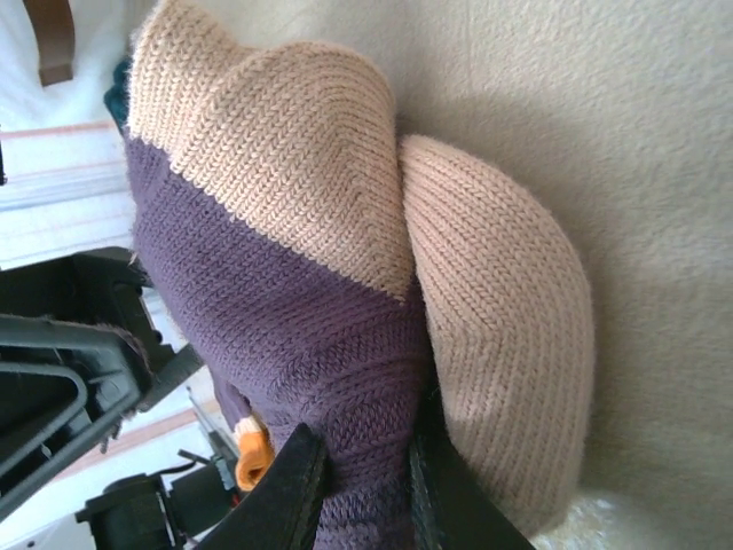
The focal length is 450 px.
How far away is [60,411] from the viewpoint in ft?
0.34

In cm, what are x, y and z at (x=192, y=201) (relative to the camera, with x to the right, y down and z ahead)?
(-2.7, -1.1, 7.1)

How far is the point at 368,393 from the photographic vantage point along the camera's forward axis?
7.2 cm

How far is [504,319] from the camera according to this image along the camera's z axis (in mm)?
64

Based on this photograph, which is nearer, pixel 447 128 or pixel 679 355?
pixel 679 355

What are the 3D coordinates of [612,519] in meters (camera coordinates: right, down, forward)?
(0.044, 0.044, 0.079)

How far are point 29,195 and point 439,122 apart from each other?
785mm

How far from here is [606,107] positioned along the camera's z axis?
0.06 metres

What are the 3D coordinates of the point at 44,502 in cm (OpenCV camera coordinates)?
(-48.7, 35.1, 68.2)

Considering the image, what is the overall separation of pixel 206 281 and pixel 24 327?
52 millimetres

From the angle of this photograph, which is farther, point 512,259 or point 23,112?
point 23,112

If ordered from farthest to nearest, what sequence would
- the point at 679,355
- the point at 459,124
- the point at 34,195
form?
the point at 34,195
the point at 459,124
the point at 679,355

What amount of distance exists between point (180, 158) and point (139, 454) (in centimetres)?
83.0

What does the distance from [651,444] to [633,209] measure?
0.120 ft

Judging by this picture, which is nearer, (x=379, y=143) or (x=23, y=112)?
(x=379, y=143)

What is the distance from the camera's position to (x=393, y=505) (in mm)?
74

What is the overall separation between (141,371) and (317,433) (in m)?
0.05

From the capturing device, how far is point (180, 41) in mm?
67

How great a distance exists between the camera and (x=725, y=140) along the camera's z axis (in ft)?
0.17

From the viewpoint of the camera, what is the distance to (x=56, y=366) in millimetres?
97

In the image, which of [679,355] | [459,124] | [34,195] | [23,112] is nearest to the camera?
[679,355]

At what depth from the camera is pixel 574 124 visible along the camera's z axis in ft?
0.21

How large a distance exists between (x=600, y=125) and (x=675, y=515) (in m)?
0.06
